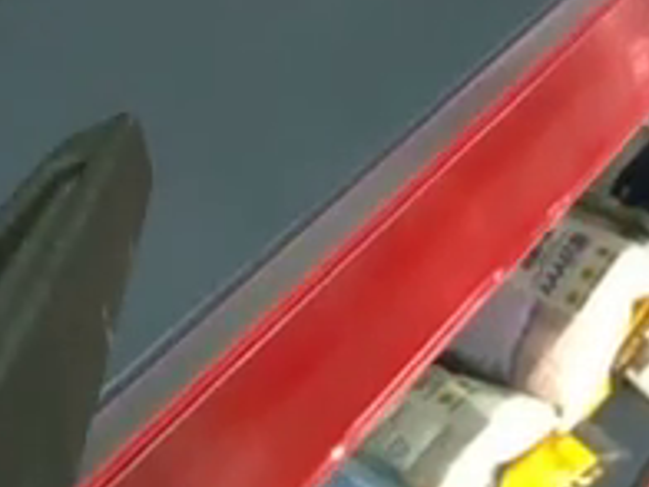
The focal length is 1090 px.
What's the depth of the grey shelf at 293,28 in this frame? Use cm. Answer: around 29.9 cm
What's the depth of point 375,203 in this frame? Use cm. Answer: around 25.0 cm
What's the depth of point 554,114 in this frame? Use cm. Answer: around 28.8 cm
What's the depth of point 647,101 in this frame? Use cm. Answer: around 31.6 cm
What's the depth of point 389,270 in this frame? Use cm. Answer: around 25.2 cm
